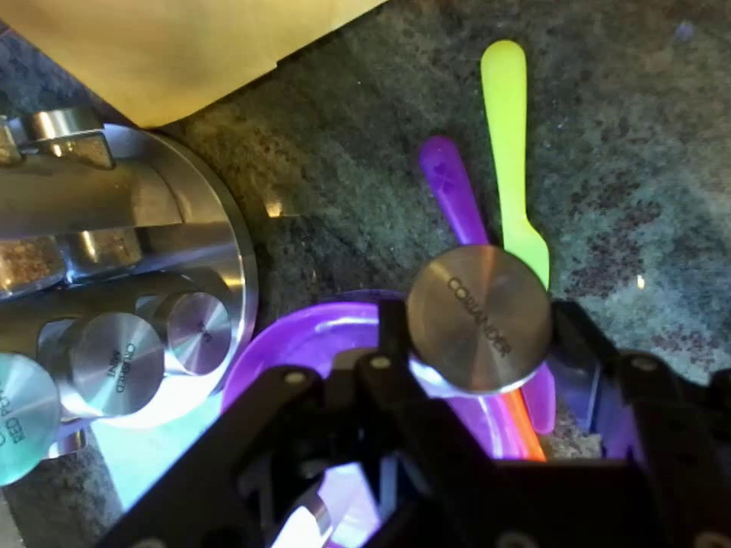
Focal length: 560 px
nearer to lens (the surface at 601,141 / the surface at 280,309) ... The surface at 601,141.
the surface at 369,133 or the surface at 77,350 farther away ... The surface at 369,133.
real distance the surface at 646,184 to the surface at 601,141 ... 3.1 centimeters.
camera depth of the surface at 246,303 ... 33.2 centimeters.
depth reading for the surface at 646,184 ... 27.7 centimeters.
